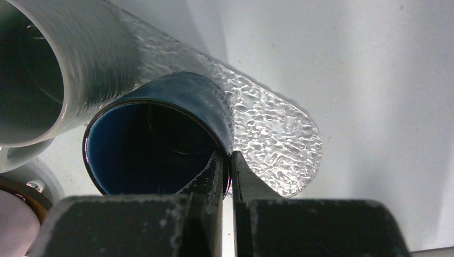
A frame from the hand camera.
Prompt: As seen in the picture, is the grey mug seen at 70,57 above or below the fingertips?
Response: above

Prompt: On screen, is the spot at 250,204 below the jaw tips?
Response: yes

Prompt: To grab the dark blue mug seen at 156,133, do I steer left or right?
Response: left

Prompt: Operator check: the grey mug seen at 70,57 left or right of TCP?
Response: left

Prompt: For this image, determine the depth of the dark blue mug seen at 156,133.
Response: ~20.8 centimetres

